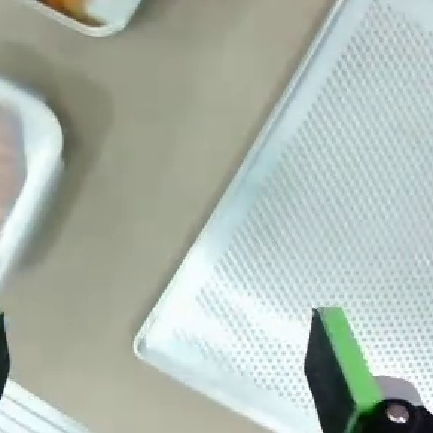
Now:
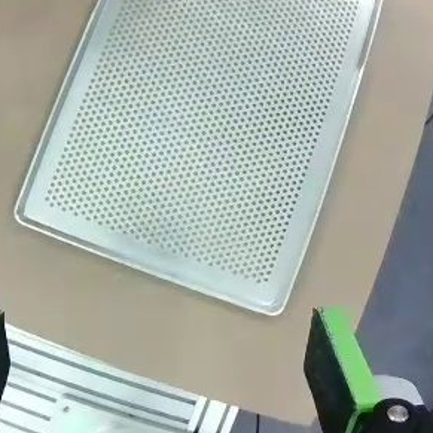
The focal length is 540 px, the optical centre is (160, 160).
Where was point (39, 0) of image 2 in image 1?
[201, 80]
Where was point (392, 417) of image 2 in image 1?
on the gripper
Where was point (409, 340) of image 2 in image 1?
out of view
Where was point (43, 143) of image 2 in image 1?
[184, 273]
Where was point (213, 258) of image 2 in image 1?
hidden
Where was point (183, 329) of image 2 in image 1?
out of view
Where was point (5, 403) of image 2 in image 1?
out of view
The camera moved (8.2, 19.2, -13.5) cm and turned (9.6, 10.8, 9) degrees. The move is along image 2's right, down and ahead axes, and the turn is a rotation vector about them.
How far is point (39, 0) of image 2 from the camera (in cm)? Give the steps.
In image 1: (201, 80)
Lens distortion: too large to triangulate
Depth ~ 58.5 cm
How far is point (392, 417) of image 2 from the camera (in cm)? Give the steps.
In image 1: it moves with the camera, so can't triangulate
Depth ~ 8.6 cm
